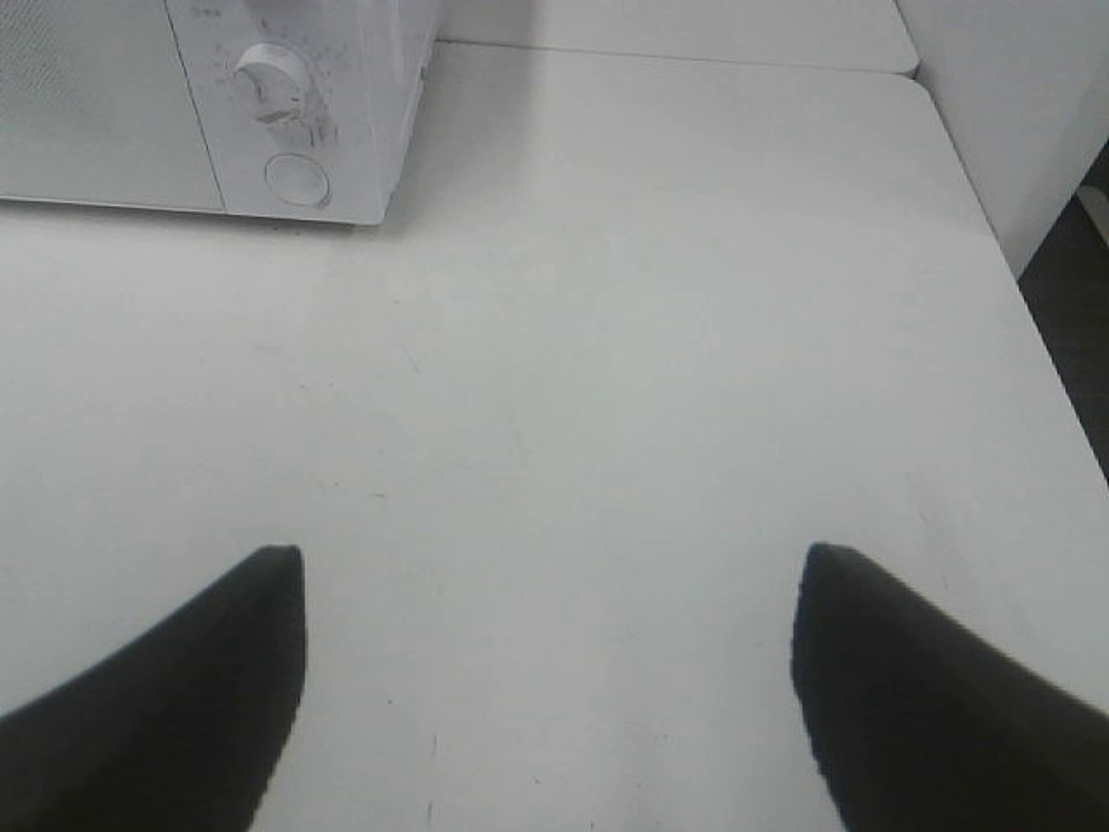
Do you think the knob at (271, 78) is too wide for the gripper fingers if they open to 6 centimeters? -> no
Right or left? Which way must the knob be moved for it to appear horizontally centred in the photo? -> right
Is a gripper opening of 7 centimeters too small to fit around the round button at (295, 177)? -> no
